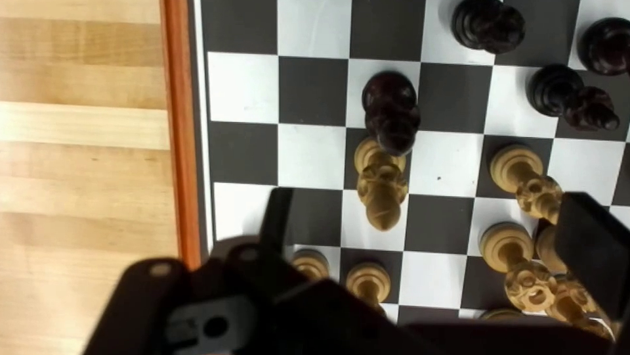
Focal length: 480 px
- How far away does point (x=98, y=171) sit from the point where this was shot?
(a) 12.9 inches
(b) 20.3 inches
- a
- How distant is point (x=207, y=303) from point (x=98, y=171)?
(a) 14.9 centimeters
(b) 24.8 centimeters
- b
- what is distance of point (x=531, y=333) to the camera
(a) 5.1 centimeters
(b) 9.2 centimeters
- b
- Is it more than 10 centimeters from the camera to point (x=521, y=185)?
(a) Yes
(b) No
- a
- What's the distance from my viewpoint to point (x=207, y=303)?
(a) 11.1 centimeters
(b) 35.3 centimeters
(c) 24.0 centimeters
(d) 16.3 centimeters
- a
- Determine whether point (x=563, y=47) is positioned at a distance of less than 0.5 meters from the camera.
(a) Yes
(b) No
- a
